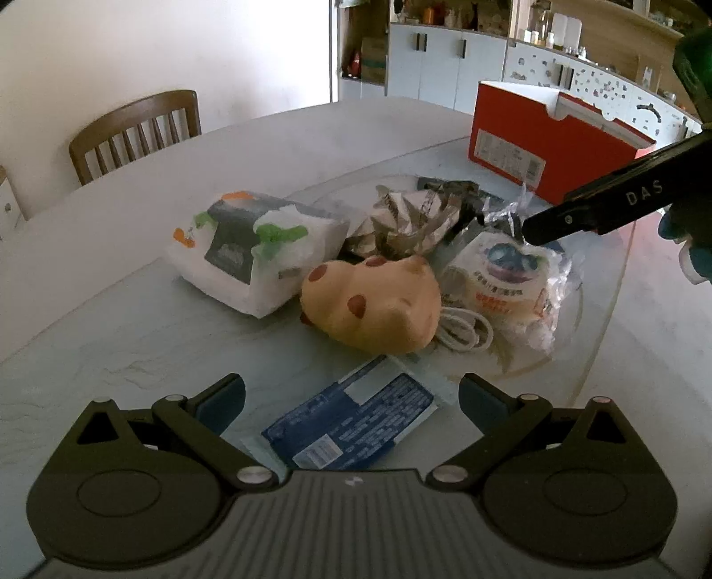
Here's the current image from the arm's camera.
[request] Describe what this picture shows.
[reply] A black gripper is held over a pale table with a blue packet, a spotted tan toy-like object and several wrapped items on it, with a red box, a wooden chair and white cabinets further back.
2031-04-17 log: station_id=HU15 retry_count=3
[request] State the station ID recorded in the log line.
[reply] The station ID is HU15.
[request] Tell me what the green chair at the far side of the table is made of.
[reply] The chair is brown, and looks wooden.
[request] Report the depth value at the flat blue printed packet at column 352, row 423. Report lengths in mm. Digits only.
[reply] 144
